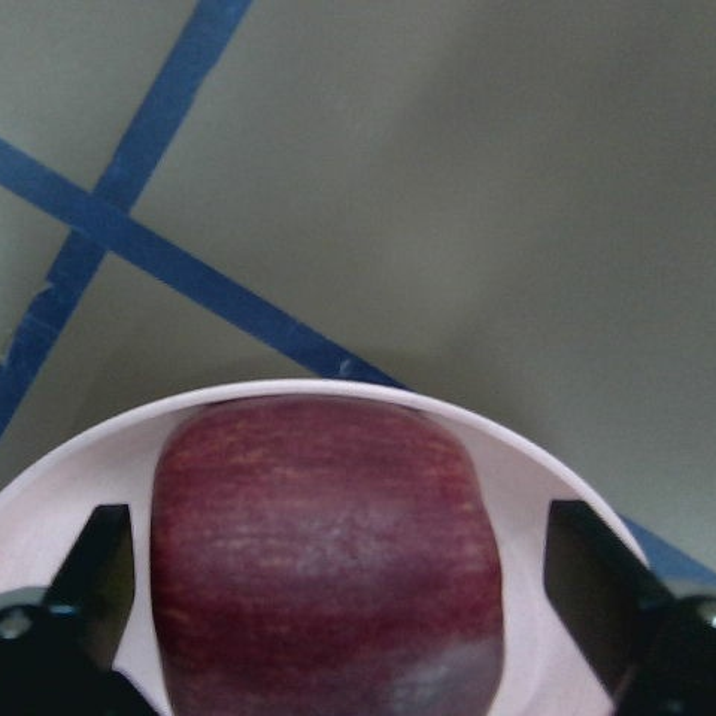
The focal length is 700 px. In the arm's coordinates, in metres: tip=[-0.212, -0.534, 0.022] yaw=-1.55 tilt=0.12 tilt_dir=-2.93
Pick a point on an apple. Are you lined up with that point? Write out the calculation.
Apple: at (327, 561)
Going straight down, the gripper lands at: (336, 524)
Error right in the image ≈ -0.005 m
Error up in the image ≈ 0.016 m (measured parallel to the ground, though from here the point appears below the landing spot)
Image right, in the arm's axes = (cos(yaw), sin(yaw)) = (cos(-1.55), sin(-1.55)) = (0.021, -1.000)
Image up, in the arm's axes = (-sin(yaw), cos(yaw)) = (1.000, 0.021)
Move = error right × image right + error up × image up = -0.005 × (0.021, -1.000) + 0.016 × (1.000, 0.021) = (0.016, 0.005) m
Target = tip + move = (-0.212, -0.534) + (0.016, 0.005) = (-0.196, -0.529) m
Distance to move = √(0.016² + 0.005²) = 0.017 m
Lined up (within 0.02 m)? 0.017 < 0.02, so yes
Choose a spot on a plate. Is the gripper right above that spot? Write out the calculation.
Plate: at (23, 524)
Going straight down, the gripper lands at: (336, 524)
Error right in the image ≈ -0.076 m
Error up in the image ≈ -0.005 m
Image right, in the arm's axes = (cos(yaw), sin(yaw)) = (cos(-1.55), sin(-1.55)) = (0.021, -1.000)
Image up, in the arm's axes = (-sin(yaw), cos(yaw)) = (1.000, 0.021)
Move = error right × image right + error up × image up = -0.076 × (0.021, -1.000) + (-0.005) × (1.000, 0.021) = (-0.007, 0.076) m
Target = tip + move = (-0.212, -0.534) + (-0.007, 0.076) = (-0.219, -0.458) m
Distance to move = √((-0.007)² + 0.076²) = 0.076 m
Lined up (within 0.02 m)? 0.076 ≥ 0.02, so no
